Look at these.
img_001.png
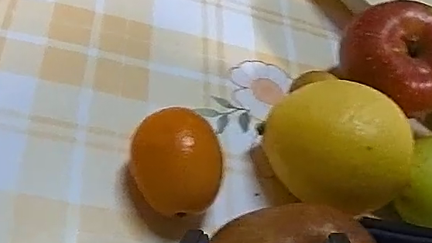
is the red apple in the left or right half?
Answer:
right
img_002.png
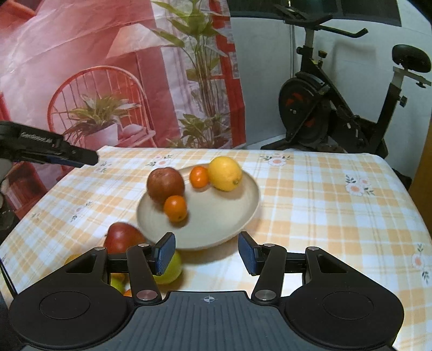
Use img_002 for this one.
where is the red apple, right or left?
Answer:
left
